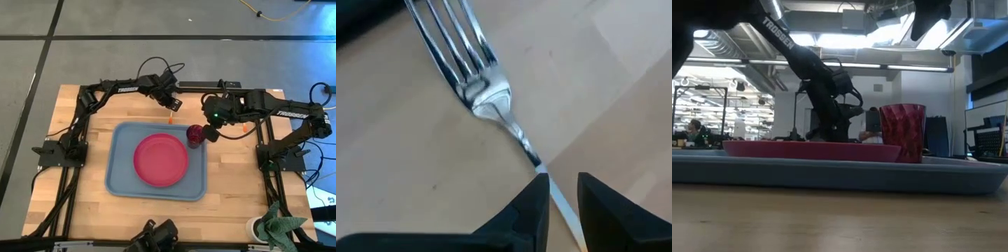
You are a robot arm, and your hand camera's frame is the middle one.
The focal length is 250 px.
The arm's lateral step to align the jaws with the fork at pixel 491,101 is 3.3 cm left.
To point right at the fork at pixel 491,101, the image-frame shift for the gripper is up.
